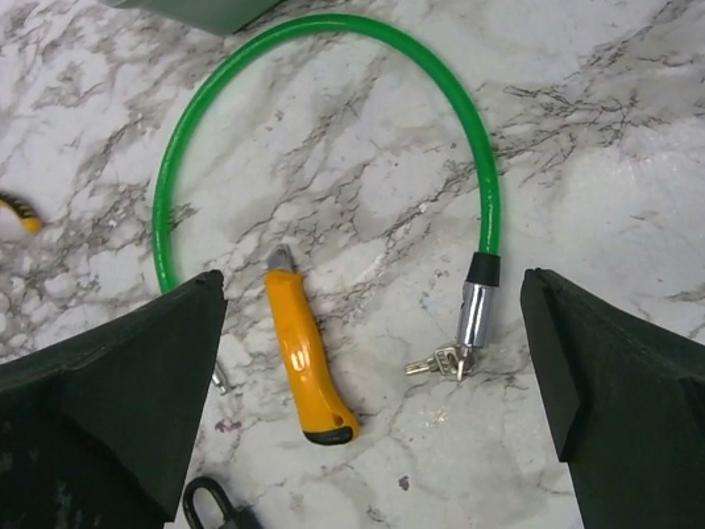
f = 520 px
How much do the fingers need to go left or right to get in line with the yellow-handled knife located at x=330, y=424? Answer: 3.8 cm to the left
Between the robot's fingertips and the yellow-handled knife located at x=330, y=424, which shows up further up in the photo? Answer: the robot's fingertips
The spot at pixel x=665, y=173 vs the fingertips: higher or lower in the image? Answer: higher
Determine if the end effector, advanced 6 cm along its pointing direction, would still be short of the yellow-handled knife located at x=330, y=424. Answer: no
